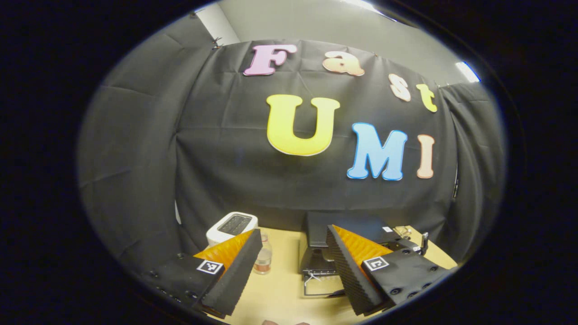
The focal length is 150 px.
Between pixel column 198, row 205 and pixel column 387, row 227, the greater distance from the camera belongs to pixel column 198, row 205.
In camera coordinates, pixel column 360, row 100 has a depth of 61.5 centimeters.
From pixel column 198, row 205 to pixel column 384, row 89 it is 133.0 centimeters.
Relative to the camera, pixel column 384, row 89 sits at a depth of 59.5 centimeters.
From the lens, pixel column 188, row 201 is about 68.5 centimeters away.
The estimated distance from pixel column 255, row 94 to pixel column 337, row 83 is 43.3 centimeters.
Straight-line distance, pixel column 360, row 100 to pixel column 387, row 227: 68.7 centimeters.
